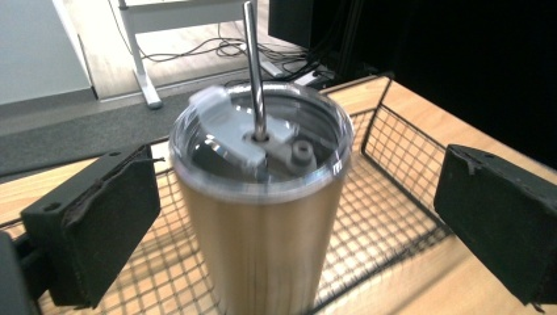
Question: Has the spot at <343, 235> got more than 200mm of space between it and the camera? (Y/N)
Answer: Y.

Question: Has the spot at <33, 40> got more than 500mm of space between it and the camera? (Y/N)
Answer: Y.

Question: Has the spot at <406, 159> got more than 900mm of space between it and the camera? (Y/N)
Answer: N.

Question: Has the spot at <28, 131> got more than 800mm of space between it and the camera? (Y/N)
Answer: Y.

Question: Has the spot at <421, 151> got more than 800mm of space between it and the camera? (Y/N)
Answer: N.

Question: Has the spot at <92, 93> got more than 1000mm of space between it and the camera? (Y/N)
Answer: Y.

